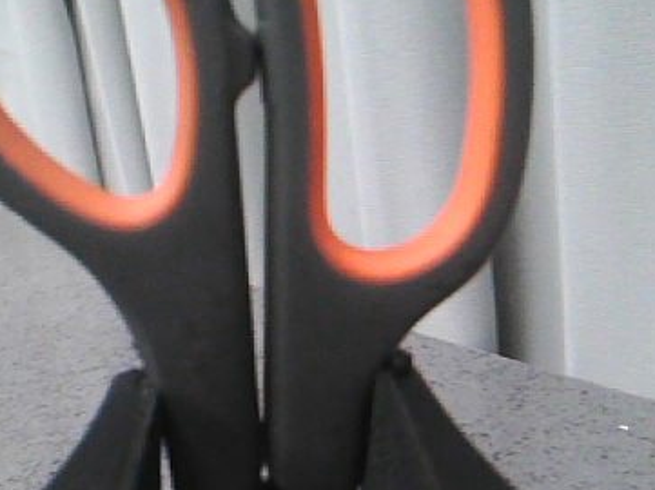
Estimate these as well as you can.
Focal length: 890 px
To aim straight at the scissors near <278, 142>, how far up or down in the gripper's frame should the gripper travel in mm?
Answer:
Up 42 mm.
